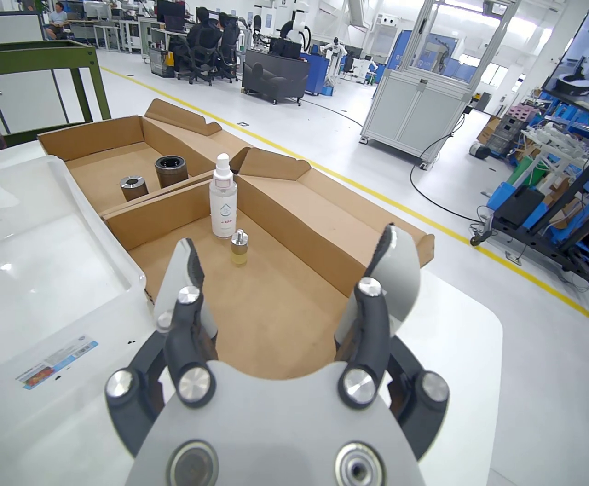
**Question:** Could you check which is nearer to the camera, point (66, 422) or point (434, 45)?
**Answer:** point (66, 422)

**Question:** Could you check which is nearer to the camera, point (110, 440) or point (449, 146)?
**Answer:** point (110, 440)

**Question:** Could you check which is nearer to the camera, point (91, 90) or point (203, 59)?
**Answer:** point (91, 90)

